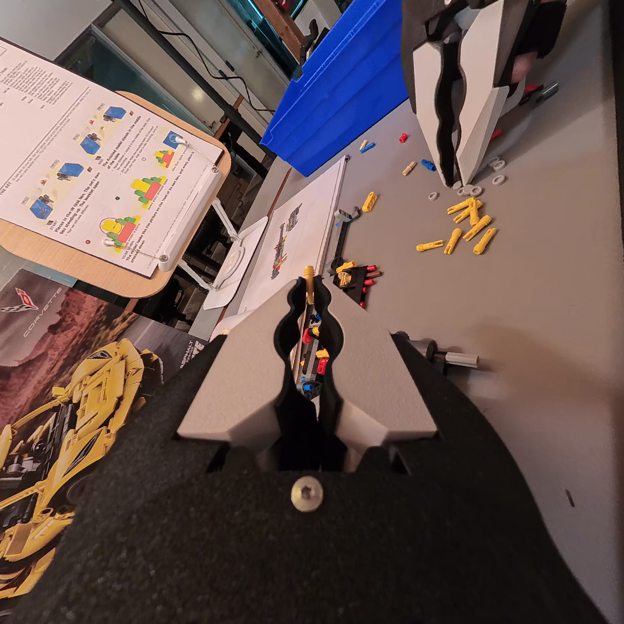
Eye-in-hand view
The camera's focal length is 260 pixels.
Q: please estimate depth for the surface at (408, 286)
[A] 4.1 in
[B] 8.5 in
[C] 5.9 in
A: B
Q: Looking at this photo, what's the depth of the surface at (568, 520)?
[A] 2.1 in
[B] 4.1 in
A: B
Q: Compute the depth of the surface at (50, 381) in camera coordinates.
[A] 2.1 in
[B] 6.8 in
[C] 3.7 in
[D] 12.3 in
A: D
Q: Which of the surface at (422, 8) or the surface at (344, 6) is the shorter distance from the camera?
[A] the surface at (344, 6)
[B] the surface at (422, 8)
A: B
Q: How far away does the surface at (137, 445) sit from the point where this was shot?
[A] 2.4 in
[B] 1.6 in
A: A
